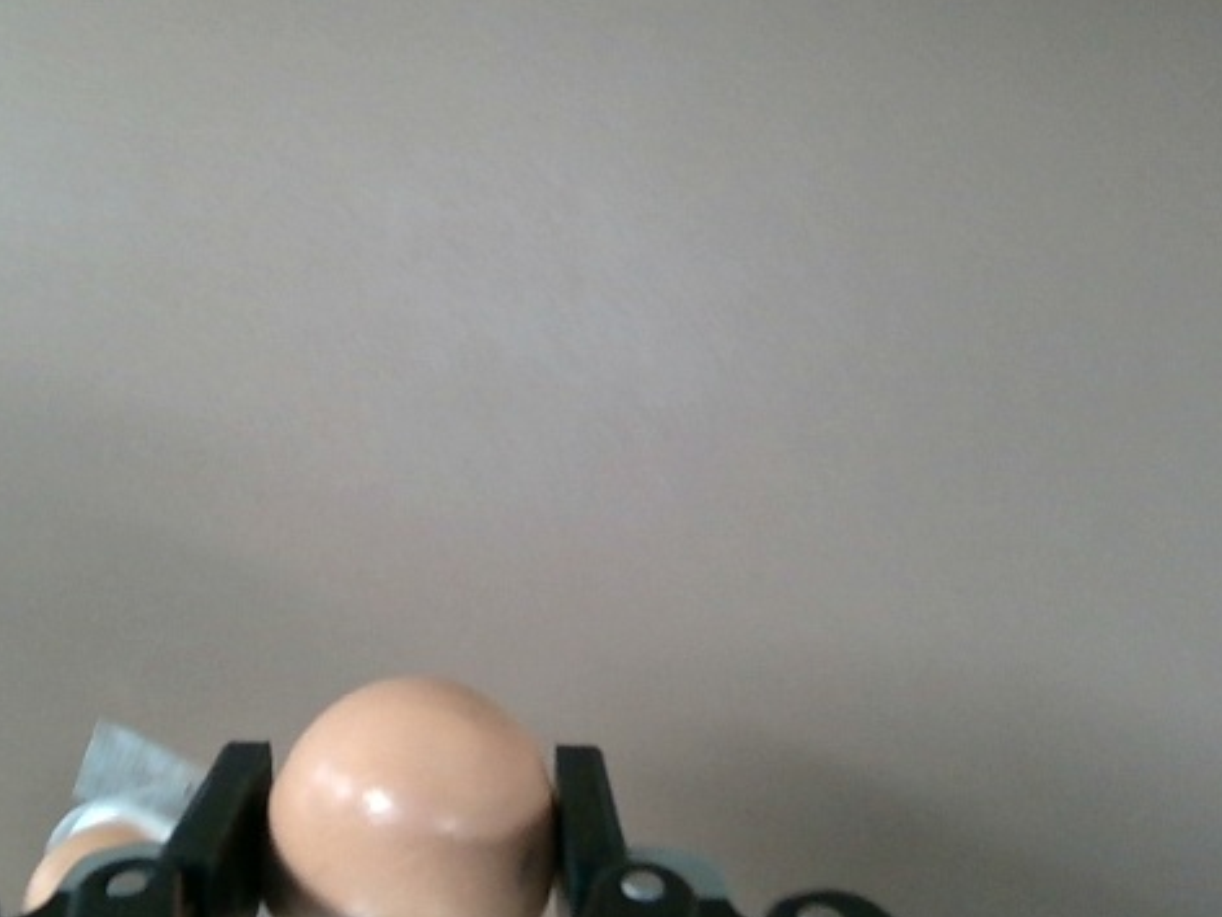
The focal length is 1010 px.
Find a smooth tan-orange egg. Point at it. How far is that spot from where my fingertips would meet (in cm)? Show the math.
Where the fingertips would meet: at (416, 801), depth ≈ 16.4 cm
Smooth tan-orange egg: at (410, 801), depth ≈ 12.4 cm
Ahead = object depth - fingertip depth = 12.4 - 16.4 = -4.0 cm
Right of the fingertips ≈ 0.2 cm
Down from the fingertips ≈ -1.4 cm
Total distance = √(ahead² + right² + down²) = √((-4.0)² + 0.2² + (-1.4)²) = 4.2 cm
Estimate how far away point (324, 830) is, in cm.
12.5
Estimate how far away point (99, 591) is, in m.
0.382
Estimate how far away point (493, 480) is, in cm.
33.5
